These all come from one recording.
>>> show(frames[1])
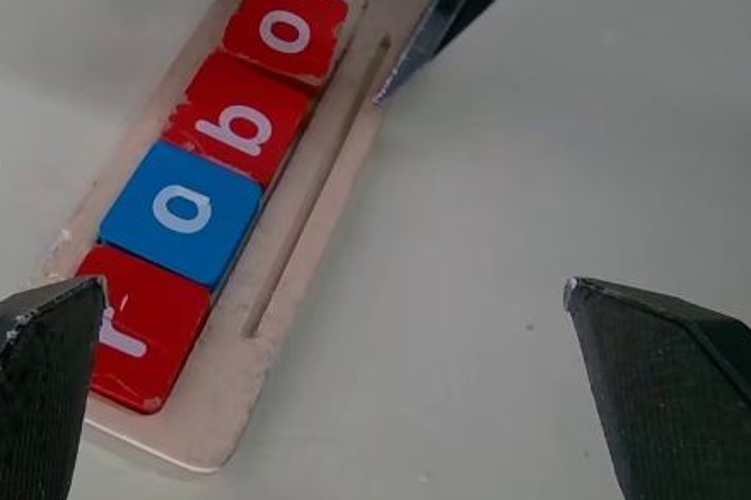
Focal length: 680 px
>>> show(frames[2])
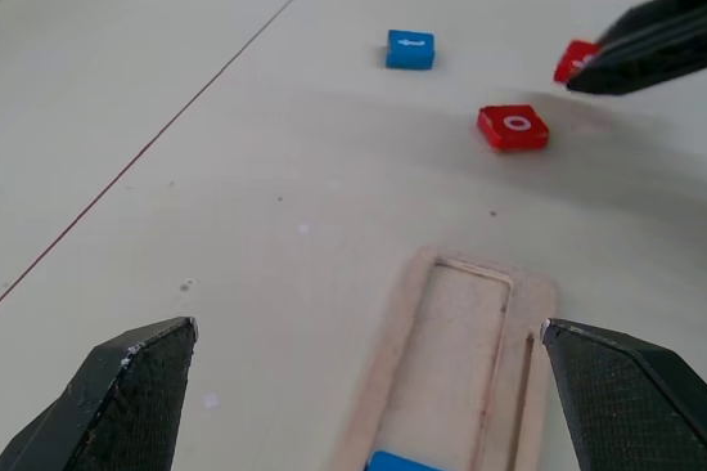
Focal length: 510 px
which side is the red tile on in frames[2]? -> right
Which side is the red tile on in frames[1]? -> left
